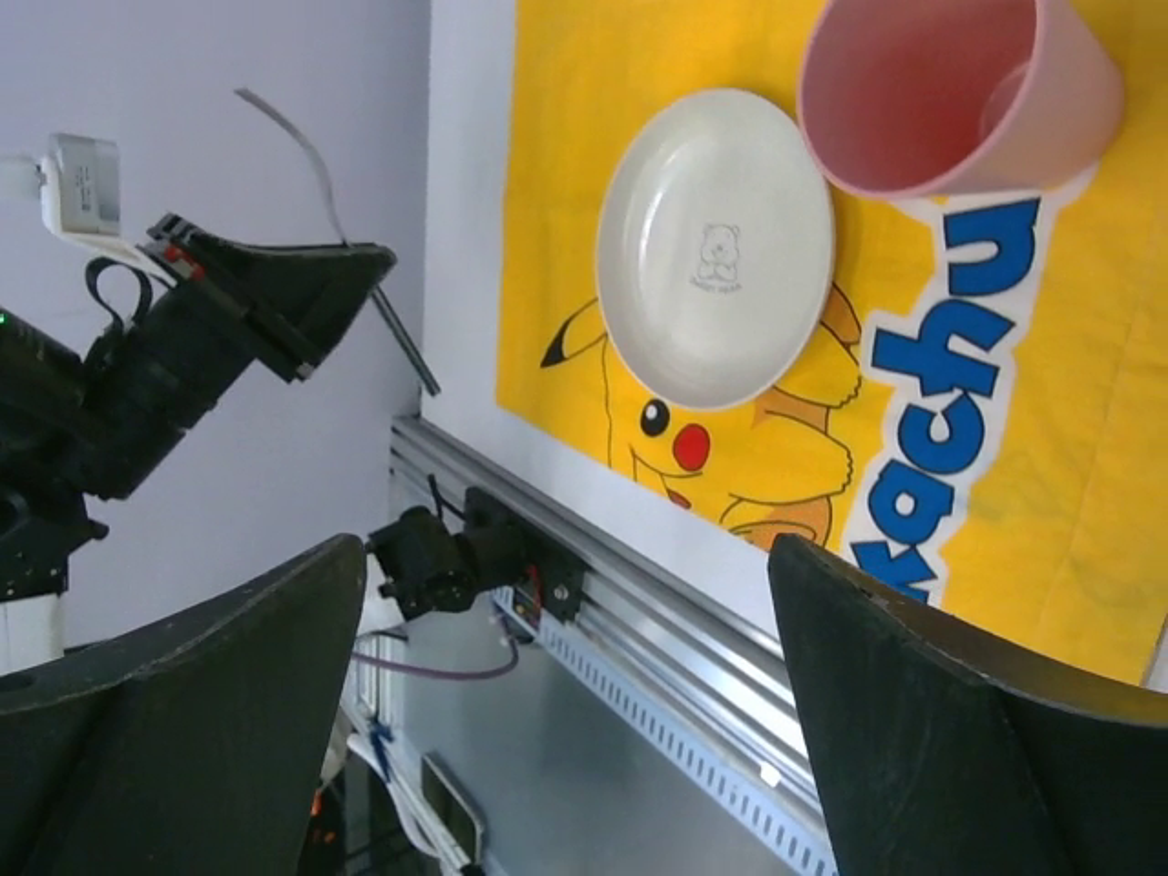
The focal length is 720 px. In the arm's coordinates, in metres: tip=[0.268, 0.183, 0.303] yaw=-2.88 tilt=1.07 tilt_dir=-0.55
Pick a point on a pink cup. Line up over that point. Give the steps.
Pink cup: pixel (926, 95)
Going straight down, the gripper lands at: (1058, 420)
Error right in the image: about -0.048 m
Error up in the image: about 0.141 m
Image right, in the arm's axes = (cos(yaw), sin(yaw)) = (cos(-2.88), sin(-2.88)) = (-0.966, -0.259)
Image up, in the arm's axes = (-sin(yaw), cos(yaw)) = (0.259, -0.966)
Move = error right * image right + error up * image up = -0.048 * (-0.966, -0.259) + 0.141 * (0.259, -0.966) = (0.083, -0.124) m
New position = tip + move = (0.268, 0.183) + (0.083, -0.124) = (0.351, 0.059) m
Length of the move = sqrt(0.083^2 + (-0.124)^2) = 0.149 m
Lined up before moving (within 0.02 m)? 0.149 >= 0.02, so no
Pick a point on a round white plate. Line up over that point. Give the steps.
Round white plate: pixel (716, 241)
Going straight down, the gripper lands at: (1058, 420)
Error right in the image: about -0.209 m
Error up in the image: about 0.094 m
Image right, in the arm's axes = (cos(yaw), sin(yaw)) = (cos(-2.88), sin(-2.88)) = (-0.966, -0.259)
Image up, in the arm's axes = (-sin(yaw), cos(yaw)) = (0.259, -0.966)
Move = error right * image right + error up * image up = -0.209 * (-0.966, -0.259) + 0.094 * (0.259, -0.966) = (0.226, -0.037) m
New position = tip + move = (0.268, 0.183) + (0.226, -0.037) = (0.494, 0.146) m
Length of the move = sqrt(0.226^2 + (-0.037)^2) = 0.229 m
Lined up before moving (within 0.02 m)? 0.229 >= 0.02, so no
